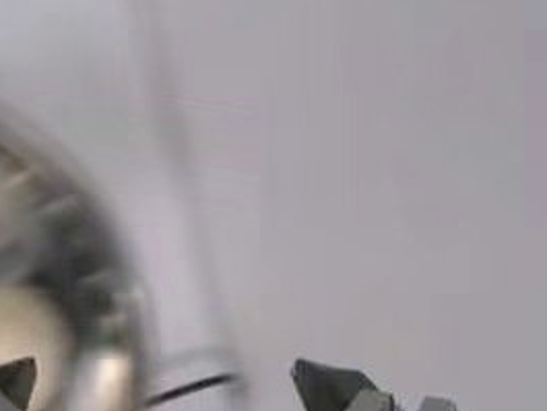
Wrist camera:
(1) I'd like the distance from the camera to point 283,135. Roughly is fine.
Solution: 59 cm.
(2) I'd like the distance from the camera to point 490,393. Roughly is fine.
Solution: 42 cm.
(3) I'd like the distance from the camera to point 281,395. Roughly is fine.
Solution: 57 cm.
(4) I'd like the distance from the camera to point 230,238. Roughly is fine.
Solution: 64 cm.
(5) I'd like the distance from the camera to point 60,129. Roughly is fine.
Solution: 64 cm.
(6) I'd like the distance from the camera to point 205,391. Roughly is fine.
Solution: 58 cm.
